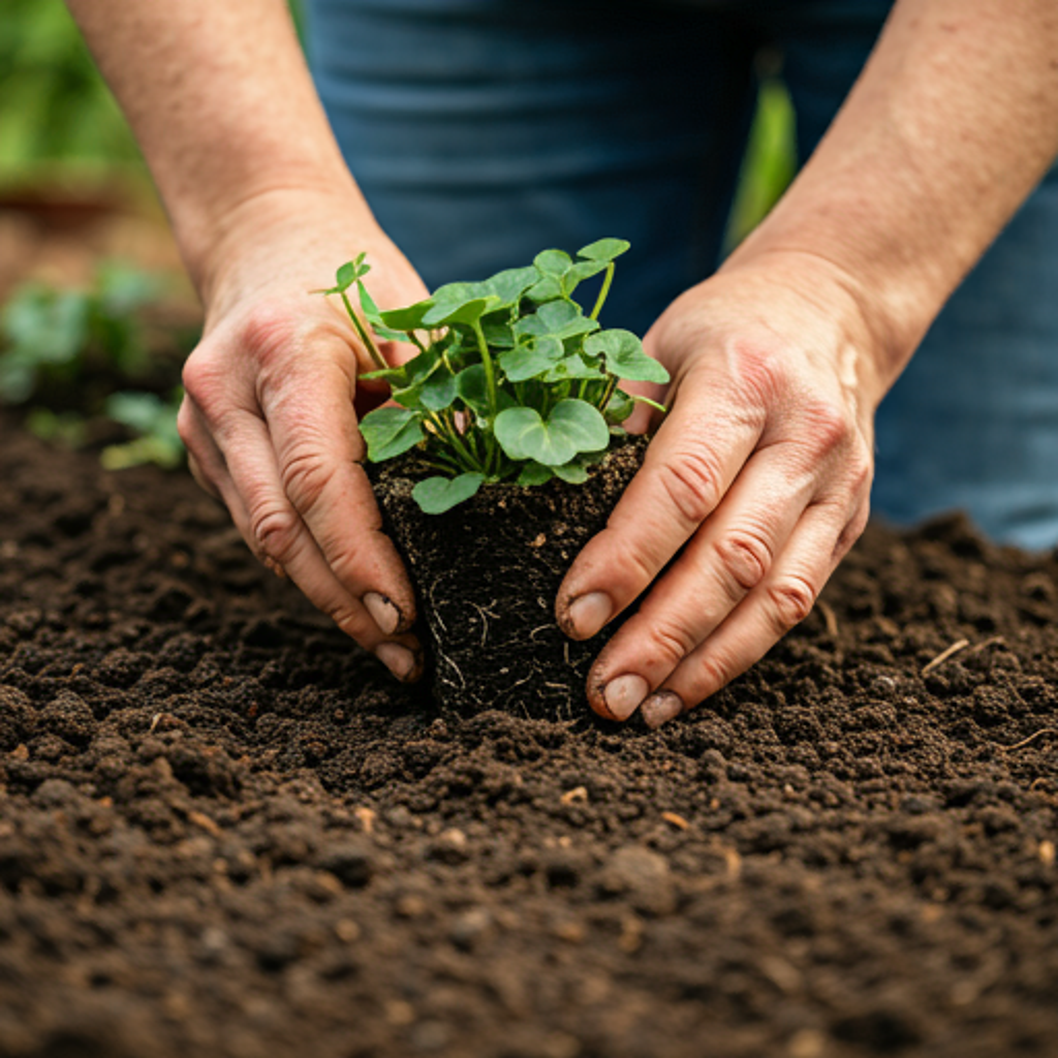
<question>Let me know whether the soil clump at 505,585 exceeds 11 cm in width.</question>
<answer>nope</answer>
